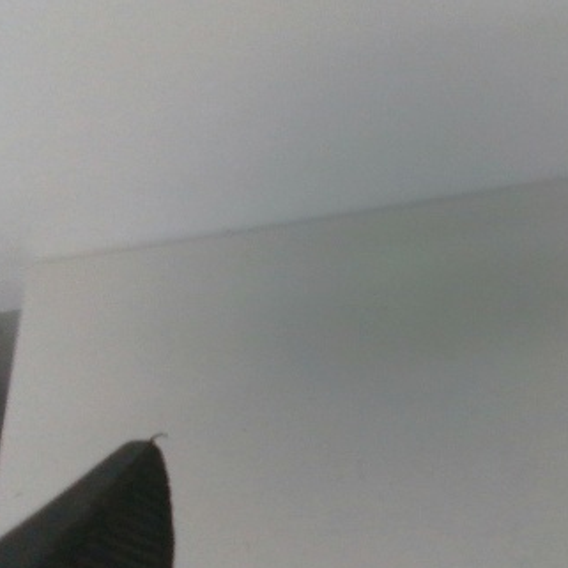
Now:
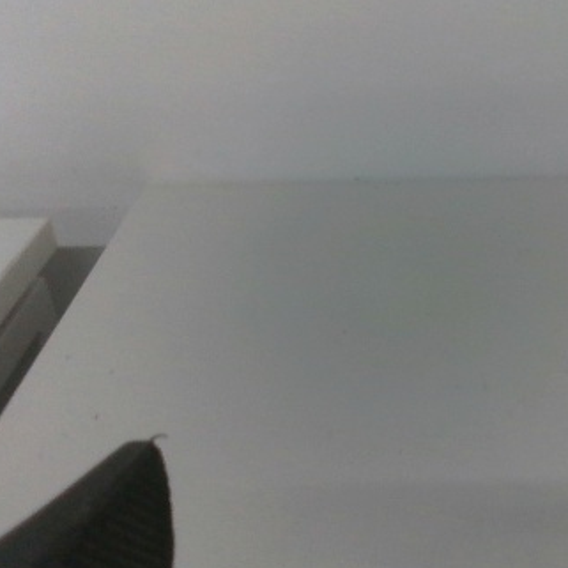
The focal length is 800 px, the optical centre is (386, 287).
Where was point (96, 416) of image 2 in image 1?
hidden
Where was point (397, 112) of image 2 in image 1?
[258, 175]
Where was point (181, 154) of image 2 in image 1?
[65, 235]
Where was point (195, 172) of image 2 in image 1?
[82, 246]
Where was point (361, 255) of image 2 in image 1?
[250, 330]
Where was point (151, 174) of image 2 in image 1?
[40, 253]
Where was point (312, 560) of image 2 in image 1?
out of view
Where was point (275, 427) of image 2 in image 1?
[209, 539]
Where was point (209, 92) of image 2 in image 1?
[81, 185]
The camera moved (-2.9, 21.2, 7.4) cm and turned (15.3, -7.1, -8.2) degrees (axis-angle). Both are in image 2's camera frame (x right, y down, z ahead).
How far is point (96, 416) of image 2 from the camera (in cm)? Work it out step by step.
Match in image 1: hidden, so can't triangulate
Depth ≈ 40.7 cm
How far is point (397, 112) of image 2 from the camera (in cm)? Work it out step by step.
Match in image 1: (258, 175)
Lens distortion: small
Corrected for the turn = (258, 175) rotated by (-15.3, 7.1, 8.2) degrees = (360, 380)
Parallax in y = 380 − 112 = 268 px
Pixels from centre = 380 − 287 = 93 px
Depth = (focal length × move down − pixels from centre × move ahead) ÷ parallax = (800 × 21.2 − 93 × 7.4) ÷ 268 = (16960 − 688.2) ÷ 268 = 16271.8 ÷ 268 = 60.7 cm
